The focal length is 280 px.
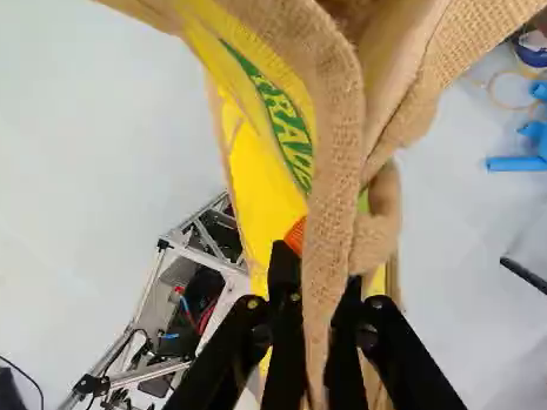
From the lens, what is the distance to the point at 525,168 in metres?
0.919

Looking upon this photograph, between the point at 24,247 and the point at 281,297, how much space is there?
1710 millimetres

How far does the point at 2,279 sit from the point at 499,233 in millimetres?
2231

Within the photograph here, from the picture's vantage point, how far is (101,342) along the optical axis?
1508mm

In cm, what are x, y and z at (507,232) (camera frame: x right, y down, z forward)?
(96.7, 11.6, 105.6)

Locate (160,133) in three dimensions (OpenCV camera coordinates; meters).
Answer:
(-0.445, -0.289, 1.183)

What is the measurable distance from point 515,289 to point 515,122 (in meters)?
0.720

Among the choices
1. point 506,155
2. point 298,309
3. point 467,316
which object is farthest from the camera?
point 467,316

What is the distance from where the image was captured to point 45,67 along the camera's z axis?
3.892 ft

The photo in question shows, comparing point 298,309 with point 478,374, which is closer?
point 298,309

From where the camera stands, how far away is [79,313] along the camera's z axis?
1.481m

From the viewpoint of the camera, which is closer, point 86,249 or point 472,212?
point 472,212

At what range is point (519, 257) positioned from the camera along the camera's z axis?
1078 mm

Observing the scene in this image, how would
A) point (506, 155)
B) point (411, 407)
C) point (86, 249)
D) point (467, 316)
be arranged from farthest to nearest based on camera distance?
point (86, 249), point (467, 316), point (506, 155), point (411, 407)

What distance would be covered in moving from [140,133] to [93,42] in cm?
37.2

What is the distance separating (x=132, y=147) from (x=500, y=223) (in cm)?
153.8

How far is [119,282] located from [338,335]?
1500 mm

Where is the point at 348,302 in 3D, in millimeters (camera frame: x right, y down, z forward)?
(34, 44, 128)

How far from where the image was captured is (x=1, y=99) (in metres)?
1.252

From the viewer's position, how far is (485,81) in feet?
3.010

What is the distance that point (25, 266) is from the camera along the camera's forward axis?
4.765 feet

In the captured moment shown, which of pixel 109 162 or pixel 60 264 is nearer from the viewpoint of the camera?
pixel 109 162

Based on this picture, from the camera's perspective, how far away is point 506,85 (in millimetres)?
907
